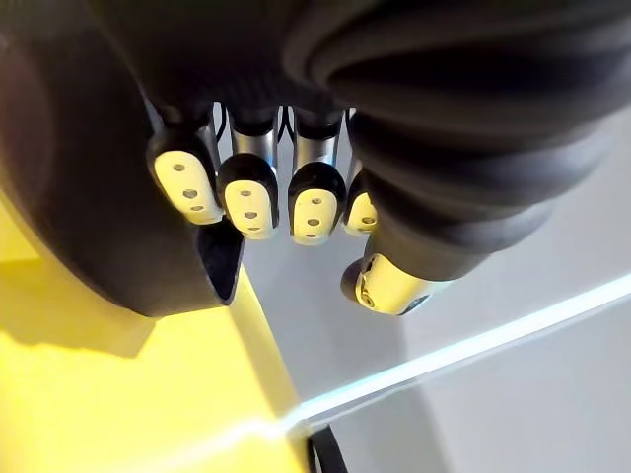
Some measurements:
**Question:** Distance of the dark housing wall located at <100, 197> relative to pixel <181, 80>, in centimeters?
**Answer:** 7.7 cm

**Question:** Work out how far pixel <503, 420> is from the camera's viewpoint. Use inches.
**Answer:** 27.8 in

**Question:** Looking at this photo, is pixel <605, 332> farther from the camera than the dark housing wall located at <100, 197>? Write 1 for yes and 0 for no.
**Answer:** 1

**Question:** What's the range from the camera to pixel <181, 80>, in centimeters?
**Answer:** 7.0 cm

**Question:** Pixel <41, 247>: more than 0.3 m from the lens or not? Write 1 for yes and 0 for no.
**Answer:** 0

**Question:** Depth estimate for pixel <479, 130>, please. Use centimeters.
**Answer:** 4.9 cm

